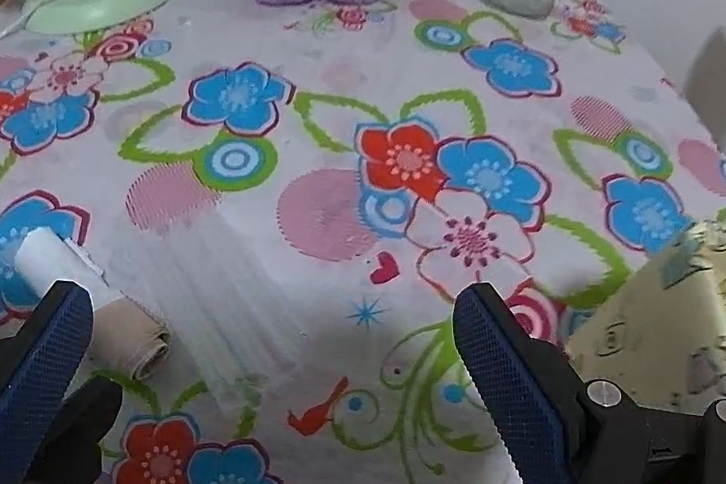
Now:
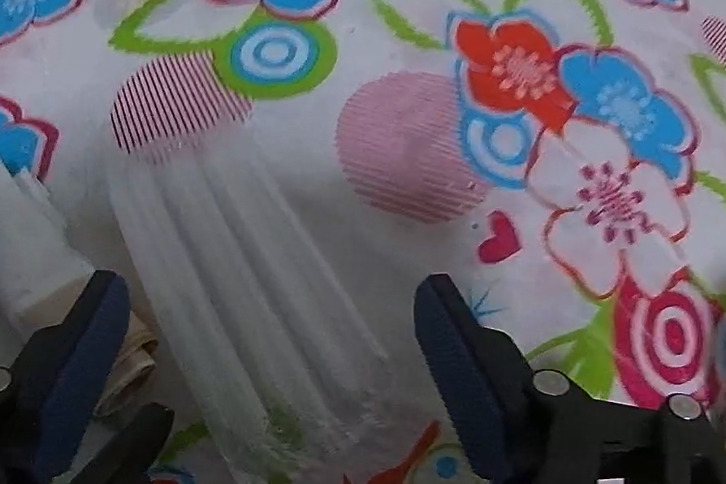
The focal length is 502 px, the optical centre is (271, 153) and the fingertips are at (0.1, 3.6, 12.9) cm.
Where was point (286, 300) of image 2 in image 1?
[249, 308]
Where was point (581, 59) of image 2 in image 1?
[455, 147]
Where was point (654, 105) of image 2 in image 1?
[513, 173]
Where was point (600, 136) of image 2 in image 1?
[465, 199]
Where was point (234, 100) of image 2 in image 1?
[209, 193]
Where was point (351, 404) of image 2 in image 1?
[288, 366]
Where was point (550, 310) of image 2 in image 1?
[421, 310]
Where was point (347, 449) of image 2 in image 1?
[288, 393]
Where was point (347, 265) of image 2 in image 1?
[285, 287]
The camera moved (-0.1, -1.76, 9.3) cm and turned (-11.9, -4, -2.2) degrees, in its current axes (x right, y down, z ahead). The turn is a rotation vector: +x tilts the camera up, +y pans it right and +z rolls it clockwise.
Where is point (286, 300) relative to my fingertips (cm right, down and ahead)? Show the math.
Same point in image 1: (249, 308)
Lens distortion: small
With the camera's turn undone = (249, 308) rotated by (11.9, 4, 2.2) degrees = (281, 199)
Disparity in y = 199 − 300 = -101 px
Pixels from centre = 199 − 153 = 46 px
Depth = (focal length × move down − pixels from centre × move ahead) / disparity = (502 × (-1.76) − 46 × 9.3) / (-101) = (-883.52 − 427.8) / (-101) = -1311.32 / (-101) = 13.0 cm
Right of the camera = (x − centre x) × depth / focal length = (286 − 271) × 13.0 / 502 = 0.4 cm
Down from the camera = (y − centre y) × depth / focal length = (300 − 153) × 13.0 / 502 = 3.8 cm
From the fingertips = (right, down, depth) − fingertips = (0.4, 3.8, 13.0) − (0.1, 3.6, 12.9) = (0.3, 0.2, 0.1) cm
Between the fingers? yes
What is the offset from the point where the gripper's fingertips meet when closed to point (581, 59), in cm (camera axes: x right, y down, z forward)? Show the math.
Same point in image 1: (455, 147)
Lens distortion: too large to triangulate
Estimated depth ≈ 18.8 cm
Right of the camera ≈ 13.7 cm
Down from the camera ≈ -4.1 cm
From the fingertips = (right, down, depth) − fingertips = (13.7, -4.1, 18.8) − (0.1, 3.6, 12.9) = (13.6, -7.7, 5.9) cm
Between the fingers? no
